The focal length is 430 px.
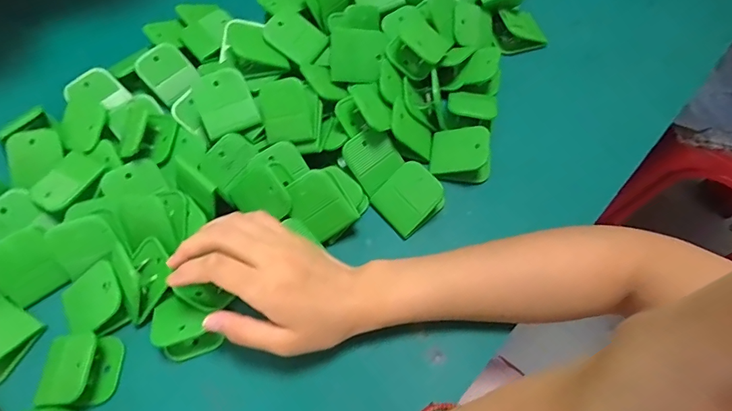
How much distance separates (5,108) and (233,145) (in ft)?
1.016

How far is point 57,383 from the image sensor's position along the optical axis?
0.318 m

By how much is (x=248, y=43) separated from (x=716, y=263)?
0.403m

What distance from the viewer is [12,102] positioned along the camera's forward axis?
488 mm

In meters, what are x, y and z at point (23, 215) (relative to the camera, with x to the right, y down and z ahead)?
(-0.282, 0.008, 0.361)

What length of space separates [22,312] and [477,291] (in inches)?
13.95

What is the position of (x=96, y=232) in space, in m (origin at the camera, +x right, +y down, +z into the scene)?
(-0.210, 0.021, 0.341)

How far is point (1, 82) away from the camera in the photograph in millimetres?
490

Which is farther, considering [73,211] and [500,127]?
[500,127]

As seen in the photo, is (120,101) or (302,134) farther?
(120,101)

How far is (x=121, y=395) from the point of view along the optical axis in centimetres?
32.6

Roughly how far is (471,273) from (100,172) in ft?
1.057

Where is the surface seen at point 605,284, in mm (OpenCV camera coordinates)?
(161, 53, 291)

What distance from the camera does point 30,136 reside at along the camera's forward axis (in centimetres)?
39.5

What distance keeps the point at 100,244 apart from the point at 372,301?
218mm

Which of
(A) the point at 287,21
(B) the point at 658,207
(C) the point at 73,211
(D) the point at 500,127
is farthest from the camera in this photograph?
(B) the point at 658,207

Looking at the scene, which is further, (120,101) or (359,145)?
(120,101)

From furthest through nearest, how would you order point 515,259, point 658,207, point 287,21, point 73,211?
point 658,207
point 287,21
point 73,211
point 515,259

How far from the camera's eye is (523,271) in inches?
11.91

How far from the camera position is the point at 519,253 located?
311 mm

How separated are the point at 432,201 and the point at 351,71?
147mm

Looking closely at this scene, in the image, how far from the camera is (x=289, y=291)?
286 millimetres

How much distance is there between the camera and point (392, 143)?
0.391m
